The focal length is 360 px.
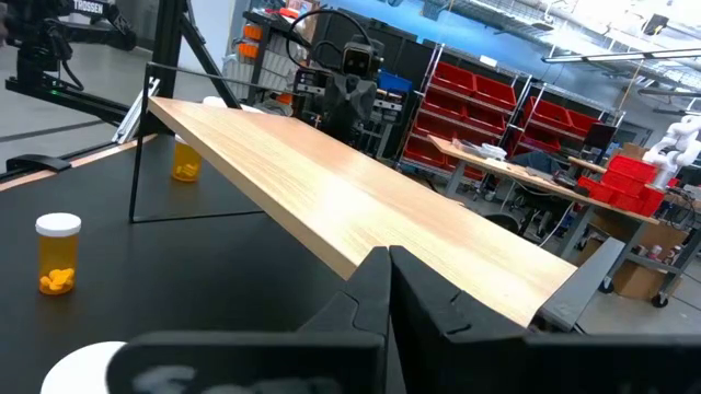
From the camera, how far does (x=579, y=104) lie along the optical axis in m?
4.35

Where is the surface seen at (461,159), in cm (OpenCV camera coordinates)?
(77.0, -28.0, 249.1)

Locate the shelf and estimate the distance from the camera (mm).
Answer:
(362, 197), 279 mm

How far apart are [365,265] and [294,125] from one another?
0.40 m

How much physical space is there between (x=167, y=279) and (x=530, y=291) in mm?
311

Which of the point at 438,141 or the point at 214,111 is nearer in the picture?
the point at 214,111

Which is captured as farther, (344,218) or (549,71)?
(549,71)

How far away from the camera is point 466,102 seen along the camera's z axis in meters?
4.04

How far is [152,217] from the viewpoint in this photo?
16.74 inches

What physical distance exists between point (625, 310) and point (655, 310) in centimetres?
44.3

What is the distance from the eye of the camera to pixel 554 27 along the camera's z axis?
4302 mm

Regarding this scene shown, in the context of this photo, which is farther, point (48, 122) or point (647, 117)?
point (647, 117)

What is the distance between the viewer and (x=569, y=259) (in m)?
3.18

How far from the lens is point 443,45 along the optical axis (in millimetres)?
4010

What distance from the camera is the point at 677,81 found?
408.3 cm

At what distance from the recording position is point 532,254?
0.914 feet

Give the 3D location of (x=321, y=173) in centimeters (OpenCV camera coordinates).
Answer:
(-2.6, -2.2, 30.4)

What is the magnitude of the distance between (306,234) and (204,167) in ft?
1.61
